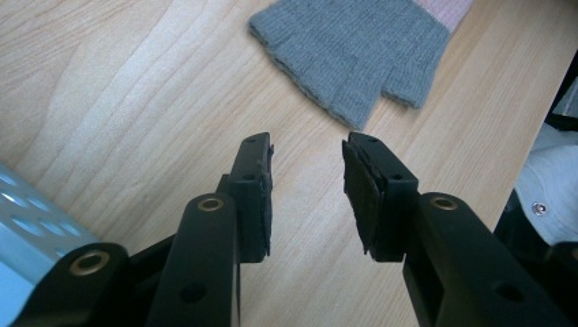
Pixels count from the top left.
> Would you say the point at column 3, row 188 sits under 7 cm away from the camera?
no
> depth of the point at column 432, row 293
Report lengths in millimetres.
The camera is separated from the point at column 432, row 293 by 67 mm.
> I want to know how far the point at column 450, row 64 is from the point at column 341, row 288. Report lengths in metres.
The distance of the point at column 450, row 64 from the point at column 341, row 288 is about 0.179 m.
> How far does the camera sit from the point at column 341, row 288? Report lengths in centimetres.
From the lens, the point at column 341, row 288 is about 16.2 cm away.
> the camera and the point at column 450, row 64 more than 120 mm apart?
yes
